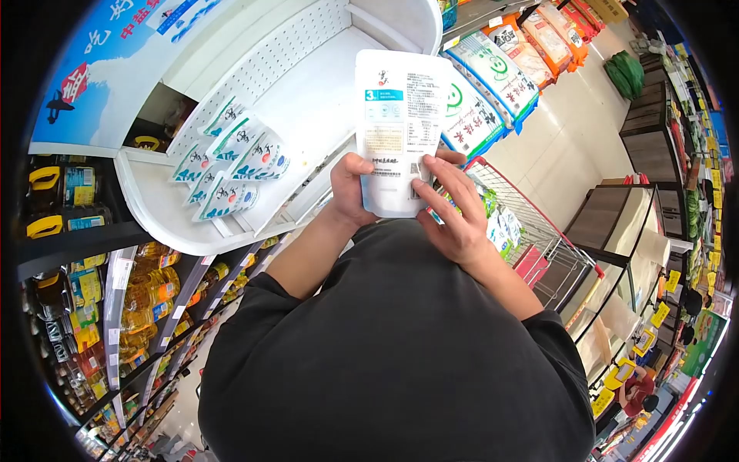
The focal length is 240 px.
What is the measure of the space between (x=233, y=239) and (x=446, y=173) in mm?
437

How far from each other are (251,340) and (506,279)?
0.38 meters

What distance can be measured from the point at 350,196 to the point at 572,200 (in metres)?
2.29

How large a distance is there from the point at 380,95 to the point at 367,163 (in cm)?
8.1

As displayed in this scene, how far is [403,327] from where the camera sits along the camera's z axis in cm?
24.0

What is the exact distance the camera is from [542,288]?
2.932 ft

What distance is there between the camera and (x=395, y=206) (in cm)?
28.0

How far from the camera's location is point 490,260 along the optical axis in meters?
0.34

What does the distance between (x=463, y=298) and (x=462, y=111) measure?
0.95 m

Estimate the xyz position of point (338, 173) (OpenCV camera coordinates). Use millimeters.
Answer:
(-47, -73, 273)

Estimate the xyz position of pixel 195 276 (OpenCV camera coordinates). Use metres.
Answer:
(-0.609, 0.138, 0.607)

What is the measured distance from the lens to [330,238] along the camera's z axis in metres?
0.34

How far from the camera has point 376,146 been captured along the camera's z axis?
25.4 cm

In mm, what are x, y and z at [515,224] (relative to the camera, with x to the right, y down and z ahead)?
(693, -53, 1055)

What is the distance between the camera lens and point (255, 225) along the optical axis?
0.54 m

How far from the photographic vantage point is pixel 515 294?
0.34 metres

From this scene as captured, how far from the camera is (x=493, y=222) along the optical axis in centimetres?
100.8

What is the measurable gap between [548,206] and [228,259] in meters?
2.25
